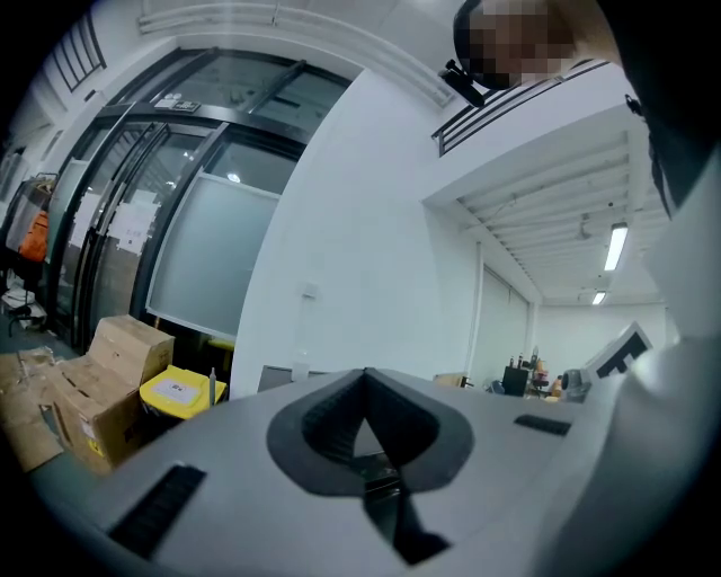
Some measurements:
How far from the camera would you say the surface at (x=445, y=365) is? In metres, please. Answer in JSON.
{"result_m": 1.60}

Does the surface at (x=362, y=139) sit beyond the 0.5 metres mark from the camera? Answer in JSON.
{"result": true}

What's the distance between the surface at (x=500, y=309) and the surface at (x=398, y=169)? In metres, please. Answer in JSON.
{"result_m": 3.01}

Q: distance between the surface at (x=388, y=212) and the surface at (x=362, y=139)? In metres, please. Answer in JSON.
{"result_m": 0.78}

